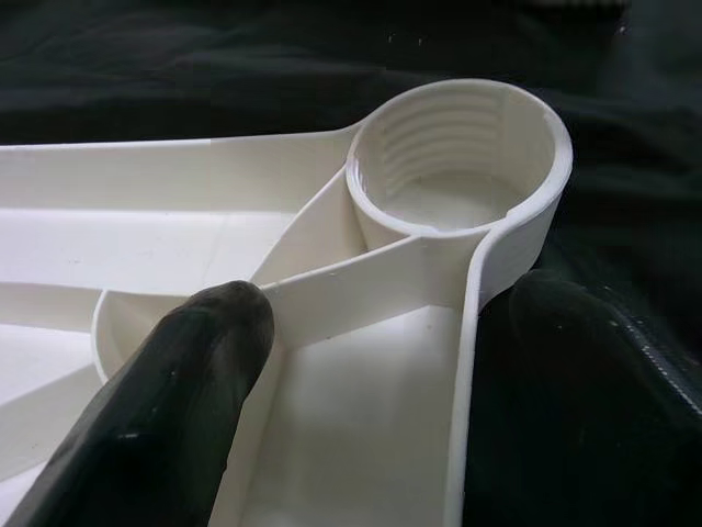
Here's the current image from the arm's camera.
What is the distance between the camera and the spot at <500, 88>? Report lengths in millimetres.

It's roughly 120 millimetres from the lens.

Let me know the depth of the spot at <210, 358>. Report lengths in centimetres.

The depth is 6.9 centimetres.

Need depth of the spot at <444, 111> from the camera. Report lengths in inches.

Roughly 5.2 inches.

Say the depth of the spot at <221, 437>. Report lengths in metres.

0.074 metres, roughly.

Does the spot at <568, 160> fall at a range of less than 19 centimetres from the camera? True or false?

True

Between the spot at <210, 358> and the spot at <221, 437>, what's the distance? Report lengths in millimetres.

My estimate is 15 millimetres.

